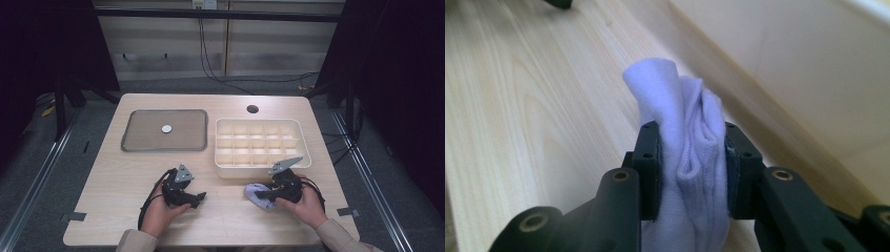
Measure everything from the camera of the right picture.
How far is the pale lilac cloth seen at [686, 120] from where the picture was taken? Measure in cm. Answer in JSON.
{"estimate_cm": 9.5}
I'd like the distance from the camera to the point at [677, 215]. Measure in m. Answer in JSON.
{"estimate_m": 0.080}
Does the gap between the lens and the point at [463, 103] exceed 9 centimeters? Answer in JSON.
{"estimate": true}
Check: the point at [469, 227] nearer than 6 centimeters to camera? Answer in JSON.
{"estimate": false}
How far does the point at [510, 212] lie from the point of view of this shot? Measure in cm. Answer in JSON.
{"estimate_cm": 13.6}
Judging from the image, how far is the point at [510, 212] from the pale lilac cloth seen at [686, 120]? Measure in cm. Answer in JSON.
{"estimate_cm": 12.3}
